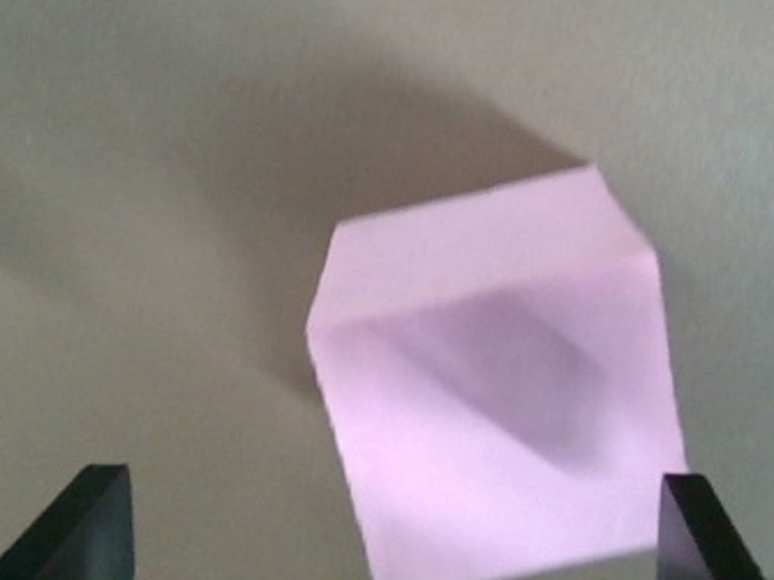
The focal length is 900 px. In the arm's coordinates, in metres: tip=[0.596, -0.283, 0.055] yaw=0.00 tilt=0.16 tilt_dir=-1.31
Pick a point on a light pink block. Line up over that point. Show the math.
Light pink block: pixel (495, 391)
Spot straight below the gripper: (396, 517)
Error right in the picture ≈ 0.018 m
Error up in the picture ≈ 0.026 m
Picture right, in the arm's axes = (cos(yaw), sin(yaw)) = (cos(0.00), sin(0.00)) = (1.000, 0.000)
Picture up, in the arm's axes = (-sin(yaw), cos(yaw)) = (0.000, 1.000)
Move = error right × picture right + error up × picture up = 0.018 × (1.000, 0.000) + 0.026 × (0.000, 1.000) = (0.018, 0.026) m
New position = tip + move = (0.596, -0.283) + (0.018, 0.026) = (0.614, -0.257) m
Distance to move = √(0.018² + 0.026²) = 0.032 m
Lined up to begin with (within 0.02 m)? 0.032 ≥ 0.02, so no
